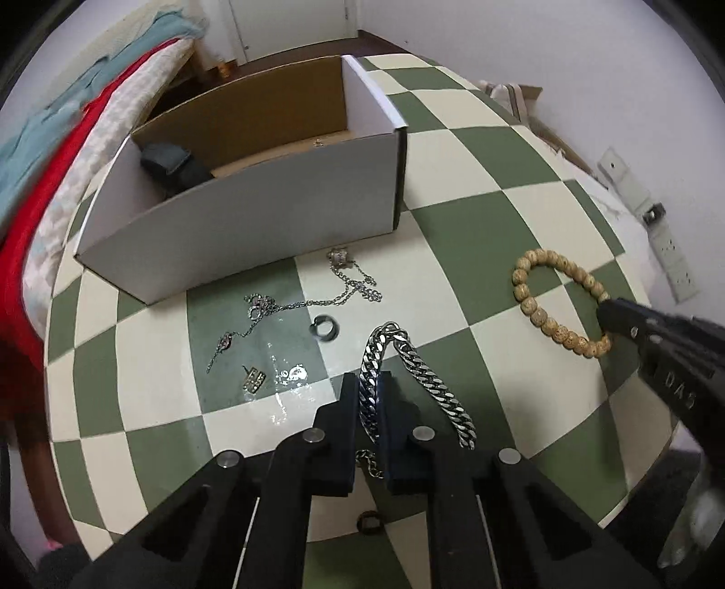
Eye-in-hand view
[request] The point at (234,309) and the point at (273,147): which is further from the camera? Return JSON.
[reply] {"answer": "point at (273,147)"}
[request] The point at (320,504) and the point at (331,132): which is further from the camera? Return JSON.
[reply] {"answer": "point at (331,132)"}
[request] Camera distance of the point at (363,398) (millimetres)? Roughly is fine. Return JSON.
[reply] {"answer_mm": 121}
